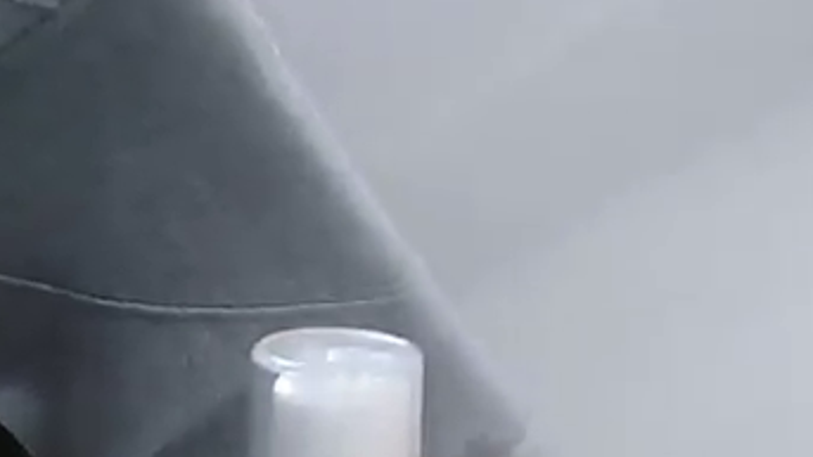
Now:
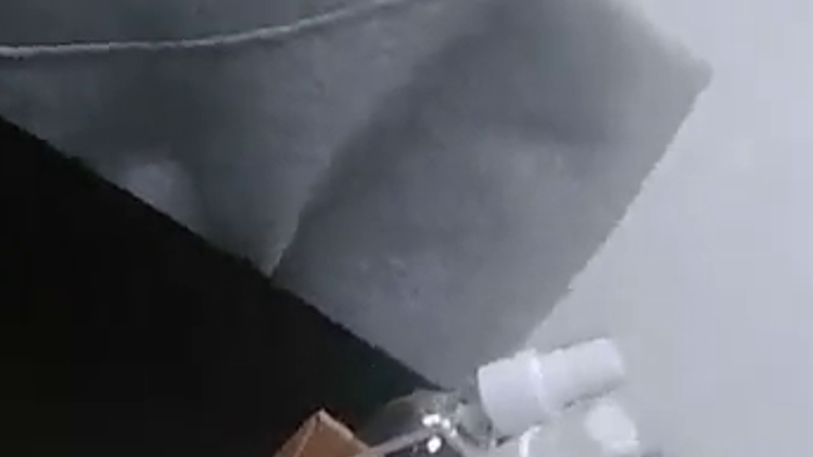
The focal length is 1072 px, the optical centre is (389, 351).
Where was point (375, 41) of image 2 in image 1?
[251, 337]
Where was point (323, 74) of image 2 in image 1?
[198, 352]
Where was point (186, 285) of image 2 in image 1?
out of view
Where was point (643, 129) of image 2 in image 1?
out of view
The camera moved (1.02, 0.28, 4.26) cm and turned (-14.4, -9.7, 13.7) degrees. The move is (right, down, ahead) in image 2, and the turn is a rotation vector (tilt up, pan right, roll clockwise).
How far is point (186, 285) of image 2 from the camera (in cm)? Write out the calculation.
Same point in image 1: out of view, so can't triangulate
Depth ≈ 45.8 cm
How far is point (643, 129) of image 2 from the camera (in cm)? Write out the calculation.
Same point in image 1: out of view, so can't triangulate
Depth ≈ 52.9 cm
